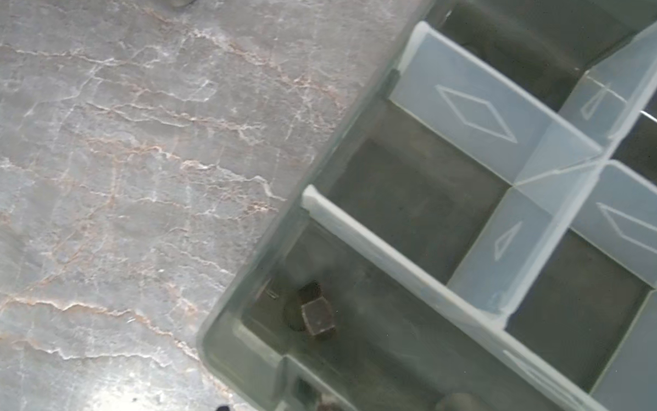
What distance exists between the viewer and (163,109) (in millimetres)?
181

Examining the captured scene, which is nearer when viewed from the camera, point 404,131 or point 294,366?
point 294,366

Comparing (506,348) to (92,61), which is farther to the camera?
(92,61)

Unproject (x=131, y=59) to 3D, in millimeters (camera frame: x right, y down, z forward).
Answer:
(-104, -71, 184)

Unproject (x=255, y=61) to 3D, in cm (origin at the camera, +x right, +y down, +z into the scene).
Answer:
(-3.8, -6.8, 19.0)

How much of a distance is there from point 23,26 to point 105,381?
0.180 meters

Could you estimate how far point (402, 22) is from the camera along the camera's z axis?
0.200 metres

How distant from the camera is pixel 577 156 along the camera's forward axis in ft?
0.463

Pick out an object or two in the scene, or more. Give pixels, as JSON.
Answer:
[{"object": "dark grey organizer box", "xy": [247, 358]}]

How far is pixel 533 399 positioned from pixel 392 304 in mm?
69

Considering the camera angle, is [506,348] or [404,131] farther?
[404,131]

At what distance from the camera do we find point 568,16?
0.177m

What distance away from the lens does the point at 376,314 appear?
17.2 cm

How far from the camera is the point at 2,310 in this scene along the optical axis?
0.522 feet

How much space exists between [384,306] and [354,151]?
0.069 meters

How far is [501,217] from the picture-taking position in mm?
176

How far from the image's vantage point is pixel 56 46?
18.1cm

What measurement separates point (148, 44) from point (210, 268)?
115mm
